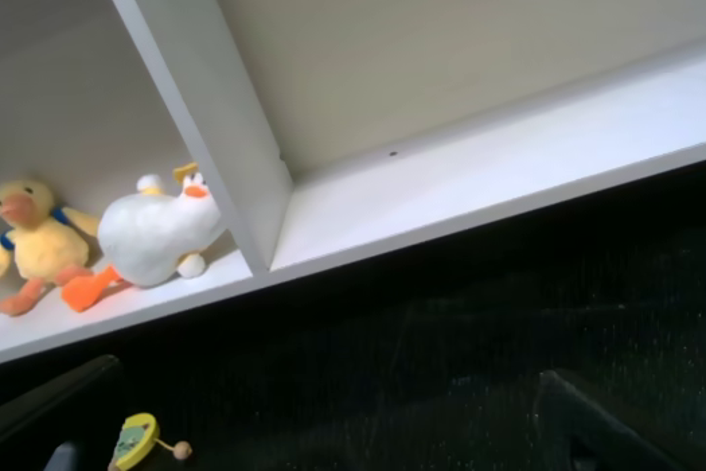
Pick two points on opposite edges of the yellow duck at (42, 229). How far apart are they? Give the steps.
Actual size ≈ 11.7 cm
Endpoints: (34, 304), (47, 187)
Size in the image = √((47 - 34)² + (304 - 187)²) = 118 px
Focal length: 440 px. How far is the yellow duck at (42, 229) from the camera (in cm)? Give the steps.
Depth = focal length · actual size / size in the image = 440 · 11.7 / 118 = 43.6 cm
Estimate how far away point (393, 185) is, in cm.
37.7
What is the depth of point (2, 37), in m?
0.390
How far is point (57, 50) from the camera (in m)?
0.396
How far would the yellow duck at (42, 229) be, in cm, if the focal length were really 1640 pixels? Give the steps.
Depth = focal length · actual size / size in the image = 1640 · 11.7 / 118 = 162.6 cm
